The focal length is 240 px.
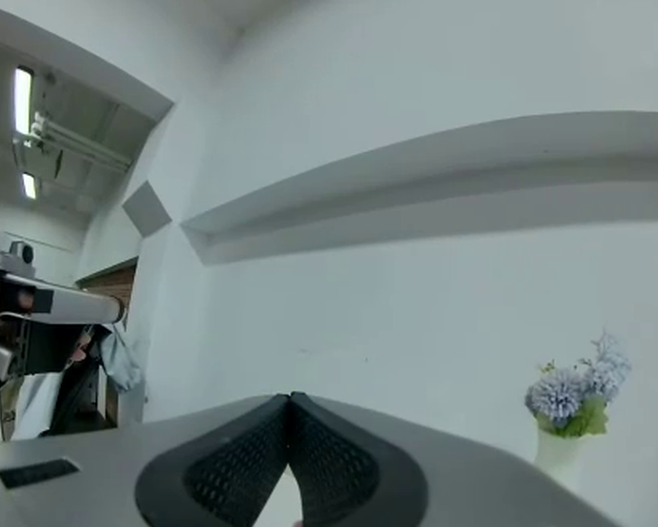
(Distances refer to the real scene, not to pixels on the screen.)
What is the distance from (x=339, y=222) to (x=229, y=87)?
3.380ft

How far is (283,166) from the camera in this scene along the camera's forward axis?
2.067 ft

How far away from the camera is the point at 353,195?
2.254 feet

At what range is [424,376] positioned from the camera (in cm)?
48.0

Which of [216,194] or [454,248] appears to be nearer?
[454,248]

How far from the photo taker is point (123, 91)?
0.85 m

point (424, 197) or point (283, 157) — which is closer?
point (424, 197)

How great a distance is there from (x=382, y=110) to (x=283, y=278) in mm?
532

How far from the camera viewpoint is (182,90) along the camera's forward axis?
1.00 metres

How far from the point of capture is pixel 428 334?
1.645 feet

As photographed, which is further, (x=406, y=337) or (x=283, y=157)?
(x=283, y=157)

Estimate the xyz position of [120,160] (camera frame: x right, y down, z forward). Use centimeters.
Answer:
(-245.3, -129.9, 216.4)

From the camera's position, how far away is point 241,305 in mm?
795

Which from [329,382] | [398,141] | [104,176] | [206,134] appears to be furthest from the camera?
[104,176]

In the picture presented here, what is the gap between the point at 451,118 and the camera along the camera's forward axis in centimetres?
42.7

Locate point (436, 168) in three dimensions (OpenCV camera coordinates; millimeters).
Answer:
(259, -226, 544)

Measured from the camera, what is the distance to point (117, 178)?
2561mm

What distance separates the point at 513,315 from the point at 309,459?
20.36 inches

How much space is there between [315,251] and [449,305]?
38.6 centimetres

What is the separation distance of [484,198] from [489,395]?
1.384 feet

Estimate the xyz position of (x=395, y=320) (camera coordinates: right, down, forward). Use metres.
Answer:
(0.155, 0.129, 0.545)

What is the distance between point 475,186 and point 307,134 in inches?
17.47

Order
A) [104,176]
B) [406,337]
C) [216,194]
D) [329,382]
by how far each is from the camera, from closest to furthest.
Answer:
[406,337]
[329,382]
[216,194]
[104,176]
